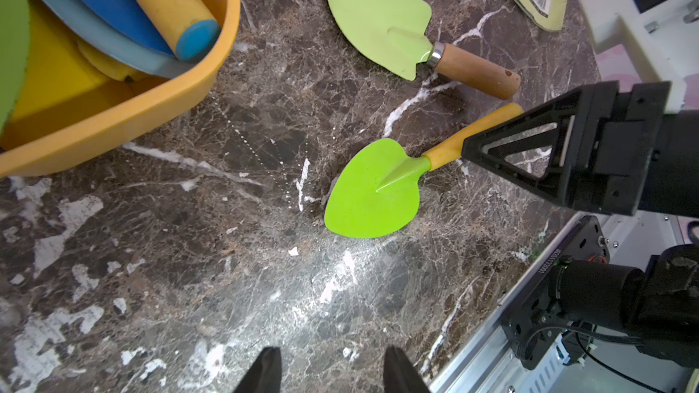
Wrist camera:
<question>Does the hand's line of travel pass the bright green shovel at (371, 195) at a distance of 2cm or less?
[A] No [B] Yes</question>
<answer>A</answer>
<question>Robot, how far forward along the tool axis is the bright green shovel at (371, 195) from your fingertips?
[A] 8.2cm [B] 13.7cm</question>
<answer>B</answer>
